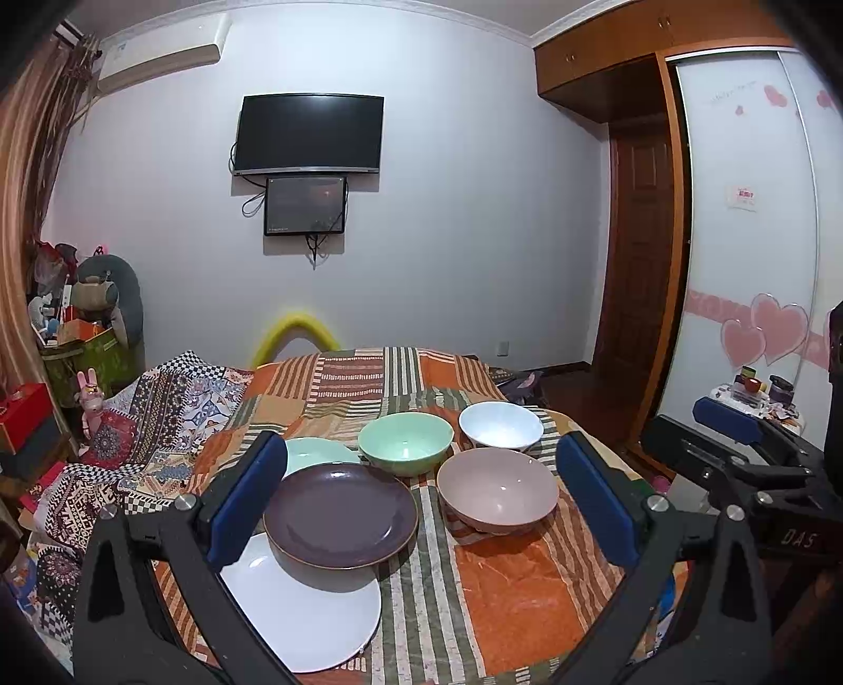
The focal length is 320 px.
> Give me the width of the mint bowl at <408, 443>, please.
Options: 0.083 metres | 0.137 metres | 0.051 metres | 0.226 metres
0.137 metres
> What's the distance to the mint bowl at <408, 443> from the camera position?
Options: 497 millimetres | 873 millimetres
497 millimetres
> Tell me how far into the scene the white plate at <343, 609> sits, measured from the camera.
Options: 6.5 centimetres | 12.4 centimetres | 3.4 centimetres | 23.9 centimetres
23.9 centimetres
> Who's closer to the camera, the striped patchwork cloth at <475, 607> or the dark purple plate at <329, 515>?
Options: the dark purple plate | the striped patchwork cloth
the striped patchwork cloth
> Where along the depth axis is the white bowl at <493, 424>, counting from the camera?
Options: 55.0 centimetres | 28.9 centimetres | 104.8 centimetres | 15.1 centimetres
55.0 centimetres
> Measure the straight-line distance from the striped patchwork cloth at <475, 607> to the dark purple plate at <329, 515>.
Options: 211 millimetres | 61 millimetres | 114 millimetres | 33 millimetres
211 millimetres
